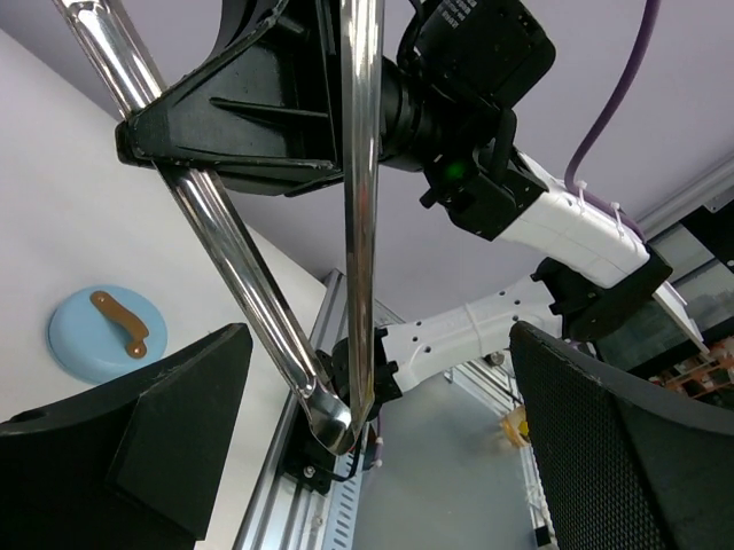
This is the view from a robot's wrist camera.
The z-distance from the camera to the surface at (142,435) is 9 centimetres.
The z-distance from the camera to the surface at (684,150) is 64 centimetres.
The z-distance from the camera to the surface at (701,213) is 74 centimetres.
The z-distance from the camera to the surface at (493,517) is 71 centimetres.
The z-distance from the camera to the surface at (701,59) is 58 centimetres.
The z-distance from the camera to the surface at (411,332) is 51 centimetres.
